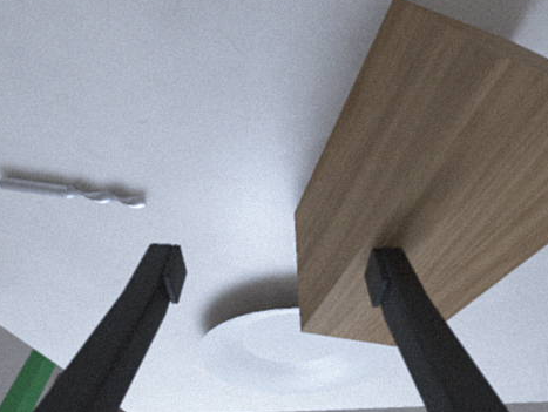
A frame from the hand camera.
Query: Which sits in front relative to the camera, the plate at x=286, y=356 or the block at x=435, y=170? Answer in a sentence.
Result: Comparing the plate at x=286, y=356 and the block at x=435, y=170, the smaller distance from the camera belongs to the block.
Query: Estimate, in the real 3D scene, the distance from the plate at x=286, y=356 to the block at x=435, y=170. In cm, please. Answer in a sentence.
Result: Taking depth into account, the plate at x=286, y=356 and the block at x=435, y=170 are 33.4 centimeters apart.
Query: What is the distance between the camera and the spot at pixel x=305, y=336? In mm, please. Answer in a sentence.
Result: In this image, the depth of the spot at pixel x=305, y=336 is roughly 334 millimeters.
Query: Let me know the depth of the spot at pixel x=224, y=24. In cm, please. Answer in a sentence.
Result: From where the picture was taken, the spot at pixel x=224, y=24 is about 14.5 centimeters away.
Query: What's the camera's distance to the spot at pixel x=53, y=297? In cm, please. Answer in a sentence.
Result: The camera sees the spot at pixel x=53, y=297 at a depth of 29.7 centimeters.
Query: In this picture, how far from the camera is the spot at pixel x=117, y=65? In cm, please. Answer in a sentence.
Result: The spot at pixel x=117, y=65 lies at roughly 15.7 centimeters from the camera.
